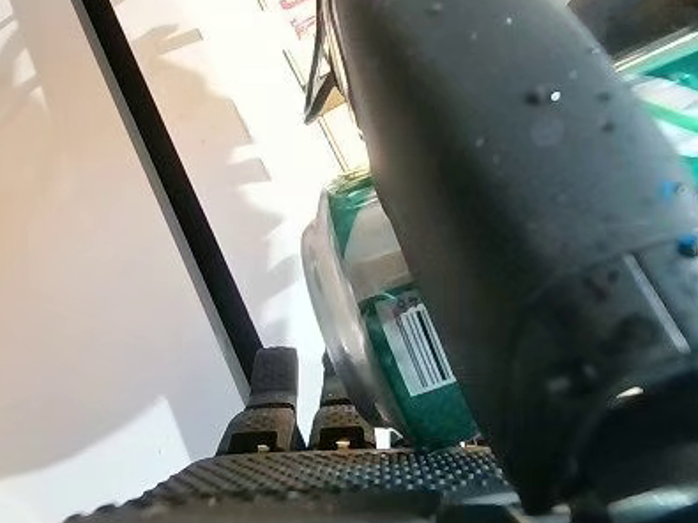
### So is the spot at [269, 322] further from the camera than 7 inches, would you say? Yes or no?
yes

### Please report the distance between the lens and the spot at [195, 265]. Report lengths in inches.
13.1 inches

### Camera-to-spot at [126, 83] range? Report lengths in inches.
13.3 inches

### What's the z-distance of the spot at [85, 23] from the camera? Report lengths in inches.
13.5 inches

